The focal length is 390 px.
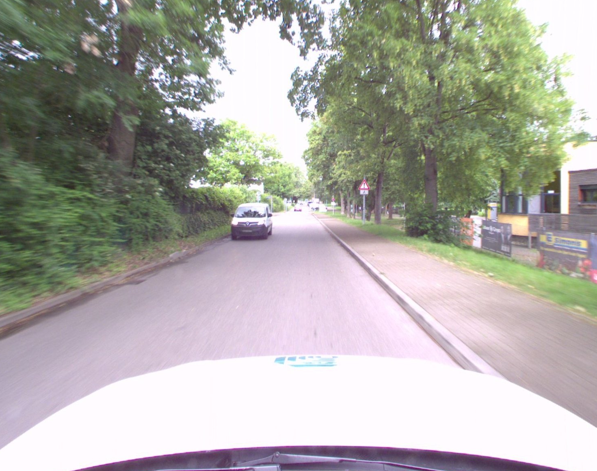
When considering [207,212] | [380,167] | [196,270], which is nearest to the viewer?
[196,270]

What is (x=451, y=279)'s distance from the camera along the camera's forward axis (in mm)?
7461

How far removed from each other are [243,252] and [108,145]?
5.45m

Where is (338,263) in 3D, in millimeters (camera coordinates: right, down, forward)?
(1057, 715, 10614)

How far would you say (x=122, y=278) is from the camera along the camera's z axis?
344 inches

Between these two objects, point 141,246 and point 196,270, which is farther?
point 141,246

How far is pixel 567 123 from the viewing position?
45.6ft

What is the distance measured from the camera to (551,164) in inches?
539

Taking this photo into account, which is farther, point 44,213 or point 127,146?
point 127,146

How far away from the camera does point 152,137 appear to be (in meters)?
12.7

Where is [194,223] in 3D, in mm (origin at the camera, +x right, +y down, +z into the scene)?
(-4655, -554, 17506)

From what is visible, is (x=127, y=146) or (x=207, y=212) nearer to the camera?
(x=127, y=146)

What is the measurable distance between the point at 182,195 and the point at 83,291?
7.62 m

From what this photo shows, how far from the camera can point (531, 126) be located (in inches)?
518

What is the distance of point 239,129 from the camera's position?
53.5 meters

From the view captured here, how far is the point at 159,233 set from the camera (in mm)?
12871

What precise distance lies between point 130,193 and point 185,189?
2.62 metres

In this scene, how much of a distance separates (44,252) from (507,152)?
14432 mm

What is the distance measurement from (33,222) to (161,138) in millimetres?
6235

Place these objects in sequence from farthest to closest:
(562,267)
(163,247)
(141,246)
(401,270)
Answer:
(562,267) → (163,247) → (141,246) → (401,270)

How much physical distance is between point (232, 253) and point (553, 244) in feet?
46.2

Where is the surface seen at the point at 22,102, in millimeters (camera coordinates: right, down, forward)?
(-4309, -2065, 6030)

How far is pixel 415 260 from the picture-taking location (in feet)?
32.8
